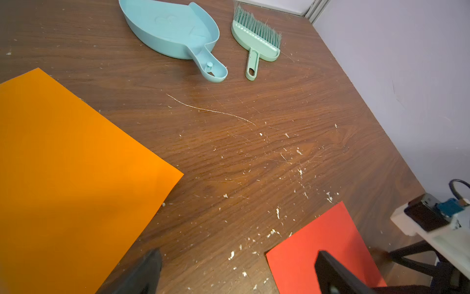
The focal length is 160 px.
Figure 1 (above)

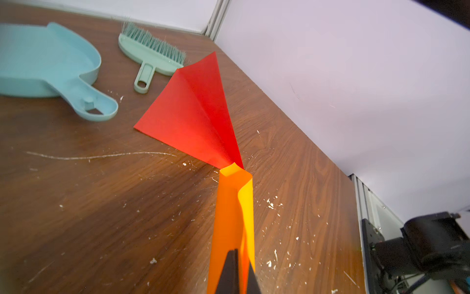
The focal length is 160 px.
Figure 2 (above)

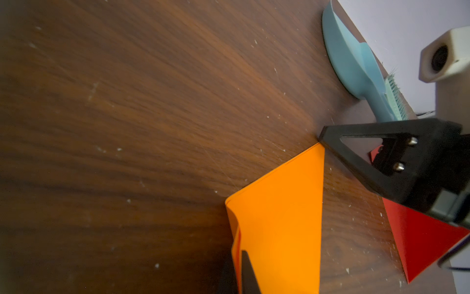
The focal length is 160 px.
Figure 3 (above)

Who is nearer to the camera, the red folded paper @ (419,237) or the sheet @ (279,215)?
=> the sheet
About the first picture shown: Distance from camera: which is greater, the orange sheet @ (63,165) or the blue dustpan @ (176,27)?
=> the blue dustpan
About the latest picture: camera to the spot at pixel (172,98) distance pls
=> approx. 9.7 cm
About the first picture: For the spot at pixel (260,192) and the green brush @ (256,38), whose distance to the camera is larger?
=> the green brush @ (256,38)
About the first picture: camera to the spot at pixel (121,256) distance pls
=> approx. 14.9 cm
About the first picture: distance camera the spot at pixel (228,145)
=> approx. 24.1 cm
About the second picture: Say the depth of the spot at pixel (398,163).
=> approx. 52.3 cm
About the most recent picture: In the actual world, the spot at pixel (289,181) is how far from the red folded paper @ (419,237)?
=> approx. 27.4 cm
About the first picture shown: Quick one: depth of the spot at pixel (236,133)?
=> approx. 25.5 cm
